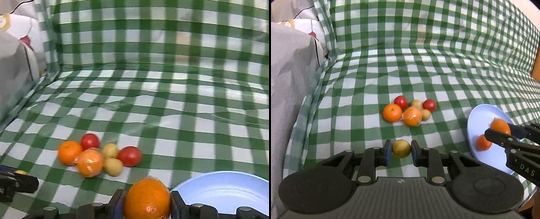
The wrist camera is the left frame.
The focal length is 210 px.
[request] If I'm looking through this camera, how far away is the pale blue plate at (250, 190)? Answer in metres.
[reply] roughly 0.238 m
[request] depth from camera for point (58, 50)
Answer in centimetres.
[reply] roughly 57.0 cm
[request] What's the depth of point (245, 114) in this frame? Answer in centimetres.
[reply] roughly 38.0 cm
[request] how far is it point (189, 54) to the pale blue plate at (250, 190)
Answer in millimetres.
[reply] roughly 362 mm
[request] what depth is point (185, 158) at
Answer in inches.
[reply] roughly 12.2 in
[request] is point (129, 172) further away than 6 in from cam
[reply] yes
